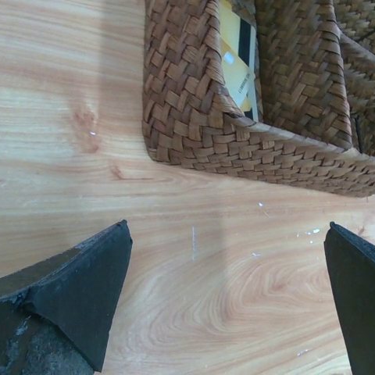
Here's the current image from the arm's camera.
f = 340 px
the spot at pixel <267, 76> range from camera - 283mm.
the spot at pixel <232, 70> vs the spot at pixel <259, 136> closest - The spot at pixel <259, 136>.
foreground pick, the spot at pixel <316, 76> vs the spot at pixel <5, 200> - The spot at pixel <5, 200>.
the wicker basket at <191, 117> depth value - 178mm.
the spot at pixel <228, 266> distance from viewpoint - 233mm.
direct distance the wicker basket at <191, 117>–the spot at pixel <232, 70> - 109mm.
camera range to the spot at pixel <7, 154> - 179mm.
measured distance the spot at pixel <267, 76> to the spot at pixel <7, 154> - 203mm.
